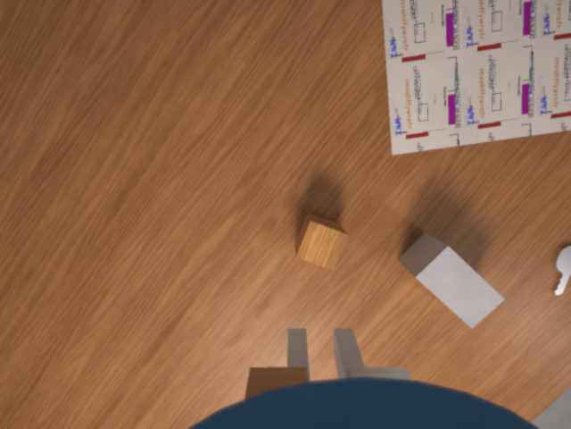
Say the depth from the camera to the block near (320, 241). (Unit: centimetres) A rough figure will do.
23 centimetres.

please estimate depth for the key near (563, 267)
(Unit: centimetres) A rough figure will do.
27 centimetres.

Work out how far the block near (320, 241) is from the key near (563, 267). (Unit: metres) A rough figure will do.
0.22 metres.

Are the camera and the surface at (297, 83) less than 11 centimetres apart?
No.

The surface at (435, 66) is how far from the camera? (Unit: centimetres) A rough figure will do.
23 centimetres.

